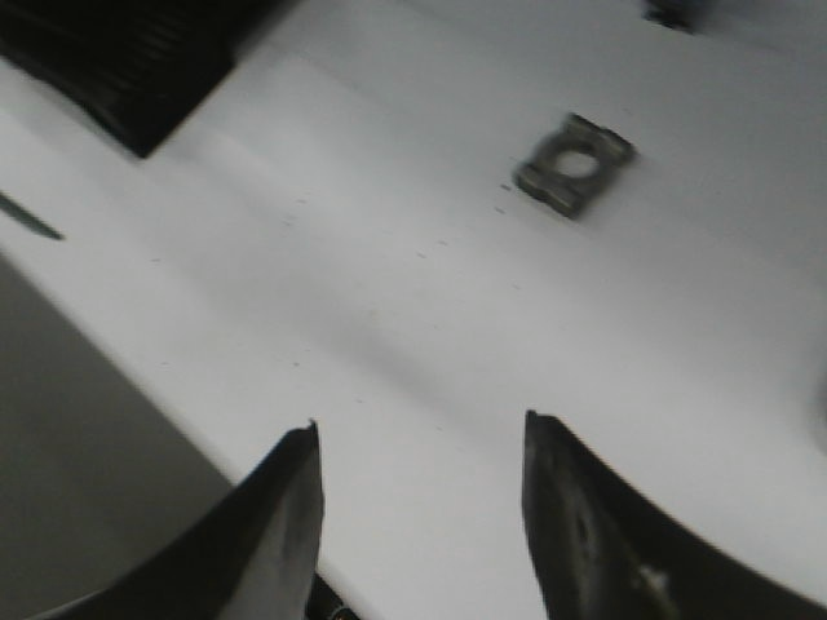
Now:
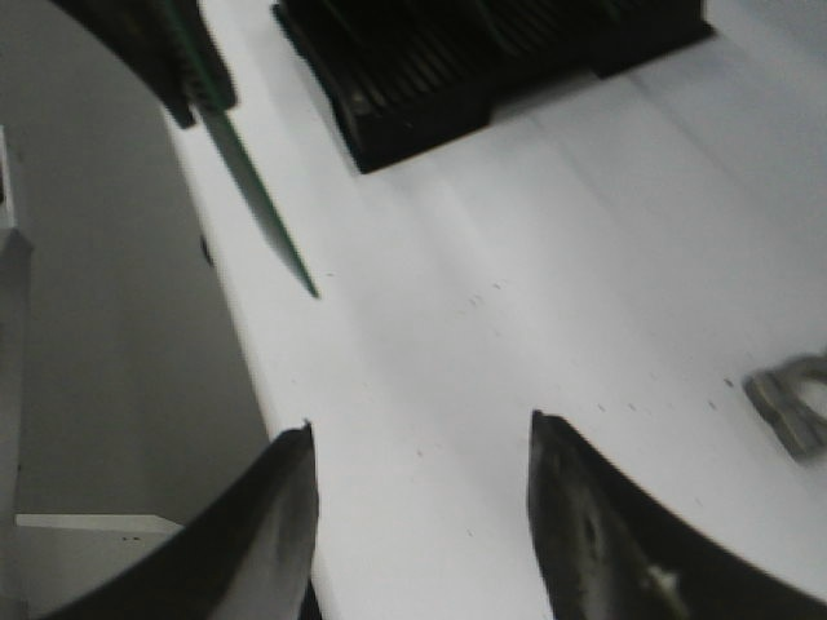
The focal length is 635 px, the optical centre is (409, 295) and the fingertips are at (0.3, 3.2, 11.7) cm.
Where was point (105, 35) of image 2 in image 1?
out of view
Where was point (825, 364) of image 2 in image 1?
[568, 137]
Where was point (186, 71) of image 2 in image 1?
out of view
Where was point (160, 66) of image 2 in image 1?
out of view
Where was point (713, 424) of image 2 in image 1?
[506, 224]
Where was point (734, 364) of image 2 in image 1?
[504, 170]
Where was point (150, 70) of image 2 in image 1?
out of view
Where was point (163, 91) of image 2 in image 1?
out of view
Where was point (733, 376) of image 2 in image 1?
[506, 180]
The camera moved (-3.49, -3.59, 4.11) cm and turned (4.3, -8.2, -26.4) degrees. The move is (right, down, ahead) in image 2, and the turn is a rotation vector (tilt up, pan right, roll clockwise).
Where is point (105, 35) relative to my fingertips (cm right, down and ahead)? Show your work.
Same point in image 1: out of view, so can't triangulate
Depth ~ 14.3 cm
Right of the camera = (x - centre x) * depth / focal length = (105 - 409) * 14.3 / 635 = -6.8 cm
Down from the camera = (y - centre y) * depth / focal length = (35 - 295) * 14.3 / 635 = -5.9 cm
Offset = (right, down, depth) - fingertips = (-6.8, -5.9, 14.3) - (0.3, 3.2, 11.7) = (-7.1, -9.1, 2.6) cm
Would closing now pinch that exact spot? no
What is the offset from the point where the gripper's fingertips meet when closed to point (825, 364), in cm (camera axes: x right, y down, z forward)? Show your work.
Same point in image 1: (568, 137)
Lens distortion: small
With the camera's turn undone = (568, 137) rotated by (-4.3, 8.2, 26.4) degrees = (710, 290)
Parallax in x = 710 - 825 = -115 px
Pixels from centre = 710 - 409 = 301 px
Depth = (focal length * move right - pixels from centre * move ahead) / parallax = (635 * (-3.49) - 301 * 4.11) / (-115) = (-2216.15 - 1237.11) / (-115) = -3453.26 / (-115) = 30.0 cm
Right of the camera ~ 19.4 cm
Down from the camera ~ 3.3 cm
Offset = (right, down, depth) - fingertips = (19.4, 3.3, 30.0) - (0.3, 3.2, 11.7) = (19.1, 0.1, 18.3) cm
Would closing now pinch that exact spot? no
